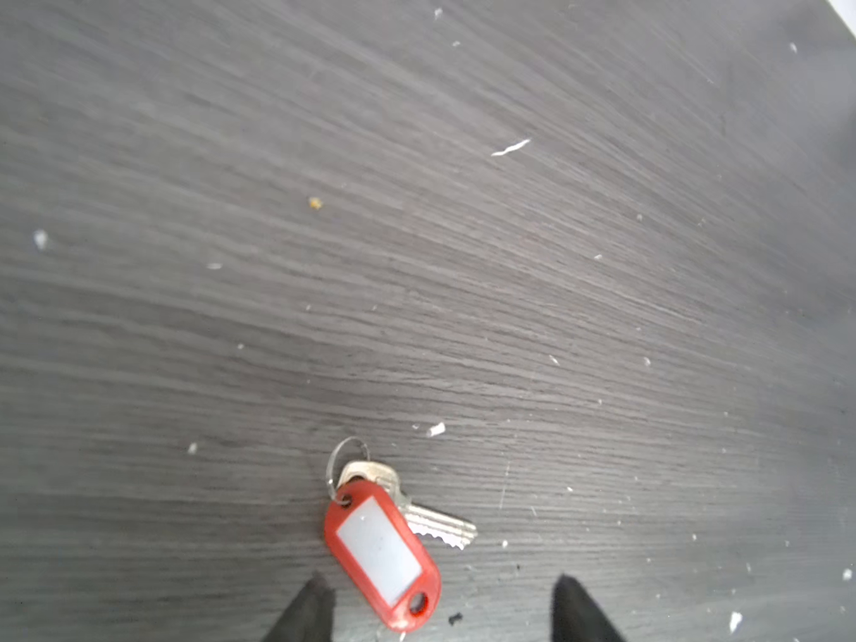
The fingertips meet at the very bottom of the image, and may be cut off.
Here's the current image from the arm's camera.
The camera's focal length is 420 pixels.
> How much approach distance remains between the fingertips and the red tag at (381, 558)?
25 mm forward.
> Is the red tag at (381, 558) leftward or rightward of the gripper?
left
